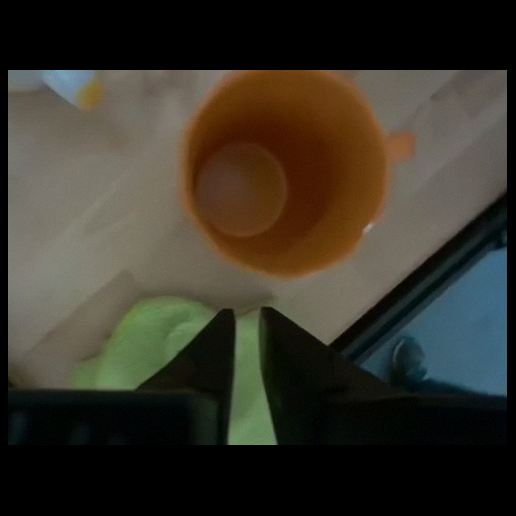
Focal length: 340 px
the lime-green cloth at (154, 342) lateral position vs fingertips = Left 45 mm.
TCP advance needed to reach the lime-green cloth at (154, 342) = 86 mm.
